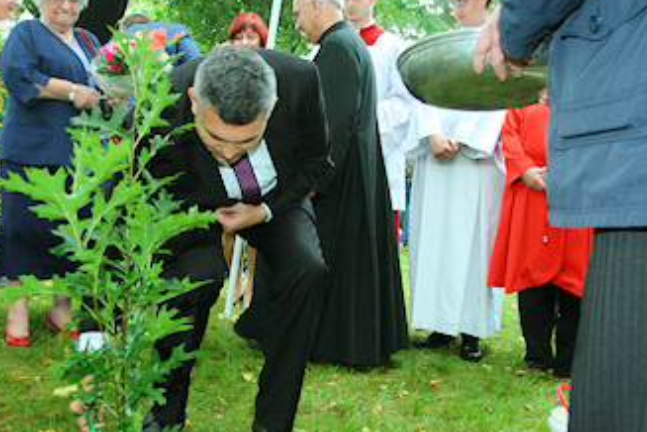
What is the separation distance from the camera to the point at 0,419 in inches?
128

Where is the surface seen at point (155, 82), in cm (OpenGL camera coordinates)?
(-49, 38, -222)

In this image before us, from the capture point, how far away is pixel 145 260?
6.97 ft

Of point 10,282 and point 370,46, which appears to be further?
point 370,46

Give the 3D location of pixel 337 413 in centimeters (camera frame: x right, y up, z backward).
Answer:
(7, -100, -371)

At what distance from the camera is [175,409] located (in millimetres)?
2911

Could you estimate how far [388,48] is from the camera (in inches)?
227

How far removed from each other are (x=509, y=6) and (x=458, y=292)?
3801 millimetres

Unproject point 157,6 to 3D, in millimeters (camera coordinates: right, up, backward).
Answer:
(-3092, 3832, -14246)

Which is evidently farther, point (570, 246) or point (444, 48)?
point (570, 246)

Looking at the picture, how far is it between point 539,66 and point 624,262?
78 centimetres

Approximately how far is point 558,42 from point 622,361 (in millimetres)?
691

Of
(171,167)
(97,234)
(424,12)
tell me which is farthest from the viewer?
(424,12)

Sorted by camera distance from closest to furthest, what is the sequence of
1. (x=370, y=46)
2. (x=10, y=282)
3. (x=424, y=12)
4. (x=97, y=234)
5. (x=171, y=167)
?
(x=97, y=234)
(x=171, y=167)
(x=10, y=282)
(x=370, y=46)
(x=424, y=12)

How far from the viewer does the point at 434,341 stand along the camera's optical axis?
5.47 metres

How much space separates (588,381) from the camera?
152 centimetres

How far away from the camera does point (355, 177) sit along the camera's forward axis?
4.73m

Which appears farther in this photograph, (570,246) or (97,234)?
(570,246)

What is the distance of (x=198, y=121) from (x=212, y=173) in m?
0.27

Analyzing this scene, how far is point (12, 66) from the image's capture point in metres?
4.41

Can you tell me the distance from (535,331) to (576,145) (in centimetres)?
365

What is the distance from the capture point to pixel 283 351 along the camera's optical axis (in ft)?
9.60

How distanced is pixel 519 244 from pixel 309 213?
82.8 inches
